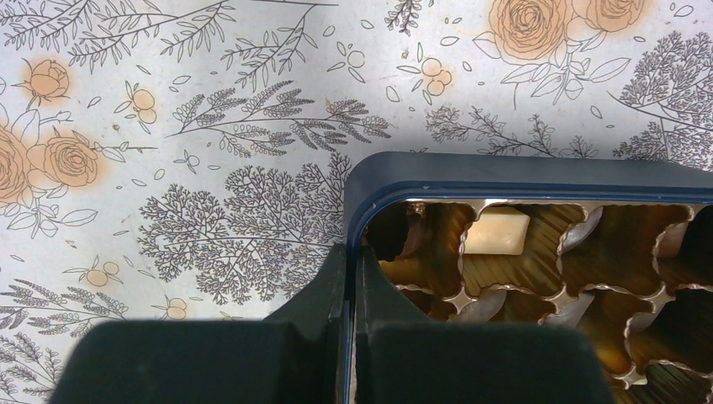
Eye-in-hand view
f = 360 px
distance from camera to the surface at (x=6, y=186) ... 18.7 cm
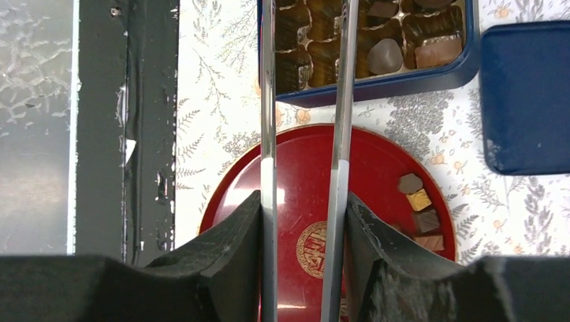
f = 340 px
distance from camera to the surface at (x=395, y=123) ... 41.3 cm
